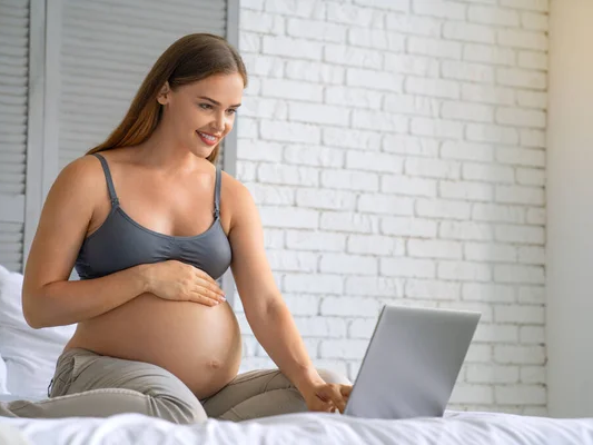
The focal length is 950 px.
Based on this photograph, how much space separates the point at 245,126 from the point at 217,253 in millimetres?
2148

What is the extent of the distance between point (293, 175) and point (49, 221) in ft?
7.74

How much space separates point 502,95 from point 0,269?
2.58 m

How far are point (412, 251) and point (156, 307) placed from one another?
103 inches

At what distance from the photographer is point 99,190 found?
2064mm

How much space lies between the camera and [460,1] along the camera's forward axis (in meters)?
4.69

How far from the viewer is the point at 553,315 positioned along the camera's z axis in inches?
186

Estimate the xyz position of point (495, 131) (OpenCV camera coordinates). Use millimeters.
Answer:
(988, -450, 4719)

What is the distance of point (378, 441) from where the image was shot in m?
1.38

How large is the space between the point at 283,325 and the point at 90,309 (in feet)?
1.48

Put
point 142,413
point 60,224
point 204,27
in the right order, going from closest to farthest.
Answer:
point 142,413
point 60,224
point 204,27

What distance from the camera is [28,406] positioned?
1.61 metres

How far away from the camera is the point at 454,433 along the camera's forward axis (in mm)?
1445

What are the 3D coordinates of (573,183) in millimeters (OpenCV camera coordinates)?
(1347, -192, 4623)

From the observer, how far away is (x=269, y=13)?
4.32m

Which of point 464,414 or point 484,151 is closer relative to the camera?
point 464,414

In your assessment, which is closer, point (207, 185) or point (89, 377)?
point (89, 377)

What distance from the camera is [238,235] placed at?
7.44 ft

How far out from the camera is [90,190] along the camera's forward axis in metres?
2.05

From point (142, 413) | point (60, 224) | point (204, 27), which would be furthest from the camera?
point (204, 27)

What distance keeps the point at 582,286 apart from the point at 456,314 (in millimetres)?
2933

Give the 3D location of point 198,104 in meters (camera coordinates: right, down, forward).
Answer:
(-0.22, -0.27, 2.17)
